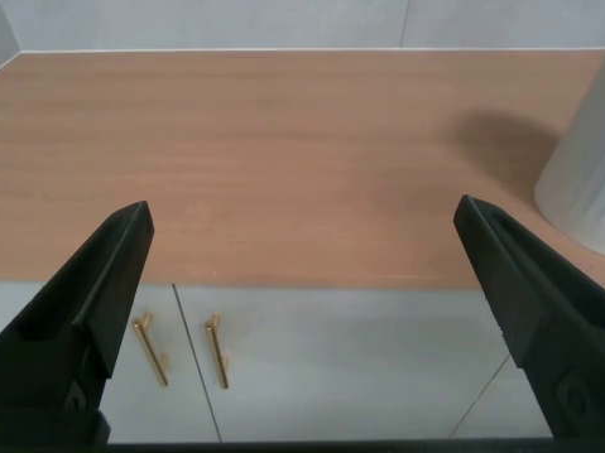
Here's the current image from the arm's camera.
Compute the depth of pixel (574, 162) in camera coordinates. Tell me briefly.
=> Somewhere near 0.416 m.
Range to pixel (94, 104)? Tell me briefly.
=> About 0.647 m.
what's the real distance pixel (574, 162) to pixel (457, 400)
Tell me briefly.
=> That's roughly 0.411 m.
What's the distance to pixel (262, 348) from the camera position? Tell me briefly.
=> Its depth is about 0.519 m.
